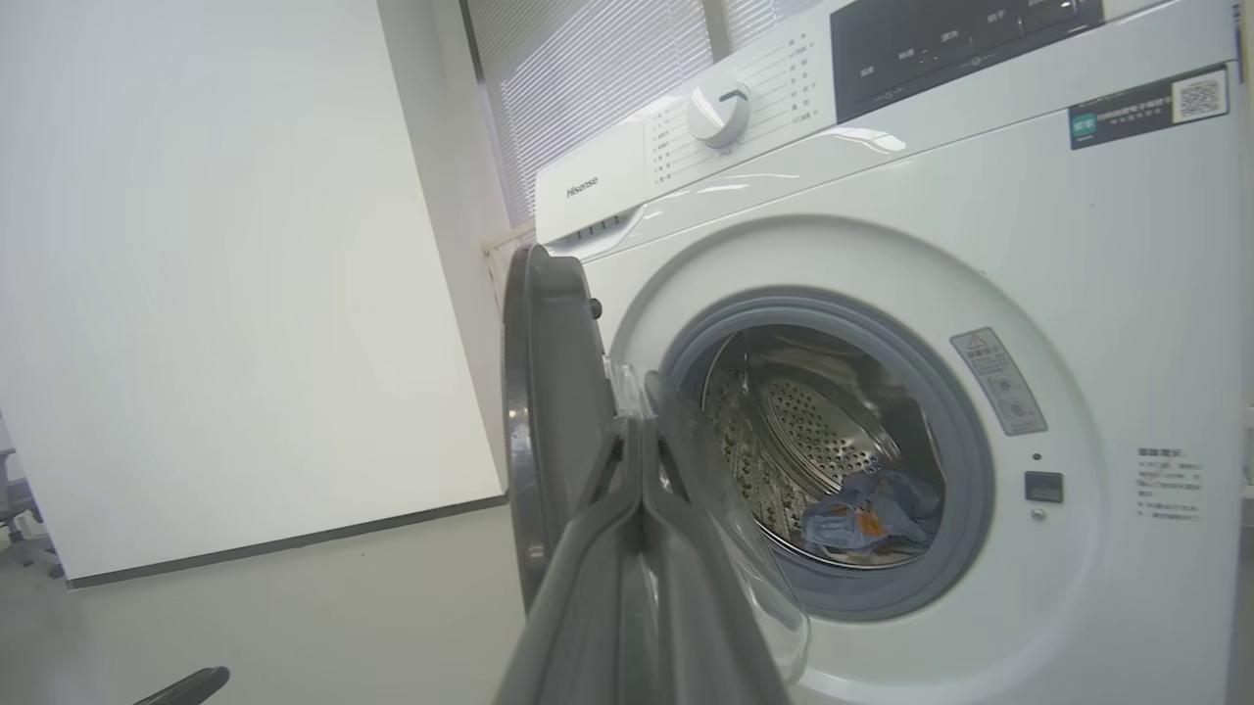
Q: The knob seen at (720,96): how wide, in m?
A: 0.054 metres
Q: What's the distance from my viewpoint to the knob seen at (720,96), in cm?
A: 38.5 centimetres
